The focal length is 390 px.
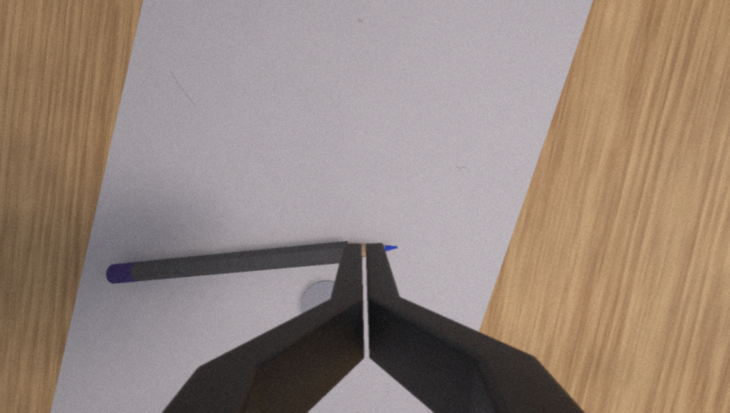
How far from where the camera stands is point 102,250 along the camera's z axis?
0.677 feet

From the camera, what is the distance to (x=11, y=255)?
8.54 inches

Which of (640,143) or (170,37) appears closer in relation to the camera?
(640,143)

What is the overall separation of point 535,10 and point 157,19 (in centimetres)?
17.8

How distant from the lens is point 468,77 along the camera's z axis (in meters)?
0.17

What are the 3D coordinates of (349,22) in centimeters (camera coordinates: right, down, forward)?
(-0.7, -8.4, 17.7)

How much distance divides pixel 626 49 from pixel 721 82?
1.50 inches

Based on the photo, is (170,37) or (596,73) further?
(170,37)

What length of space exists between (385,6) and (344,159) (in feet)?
0.23

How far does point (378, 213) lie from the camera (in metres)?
0.18

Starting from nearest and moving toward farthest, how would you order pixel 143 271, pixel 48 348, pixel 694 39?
pixel 694 39 → pixel 143 271 → pixel 48 348

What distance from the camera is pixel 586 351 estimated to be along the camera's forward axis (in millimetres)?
169

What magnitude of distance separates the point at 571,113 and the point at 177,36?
18.8 cm

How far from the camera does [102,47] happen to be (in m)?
0.20

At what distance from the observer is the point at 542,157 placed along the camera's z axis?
167 mm

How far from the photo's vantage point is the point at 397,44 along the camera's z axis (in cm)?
17.4

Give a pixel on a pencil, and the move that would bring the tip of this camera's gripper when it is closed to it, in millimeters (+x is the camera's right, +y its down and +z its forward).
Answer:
(231, 262), offset (-63, 11, 88)

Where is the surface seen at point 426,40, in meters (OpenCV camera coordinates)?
(0.027, -0.074, 0.172)
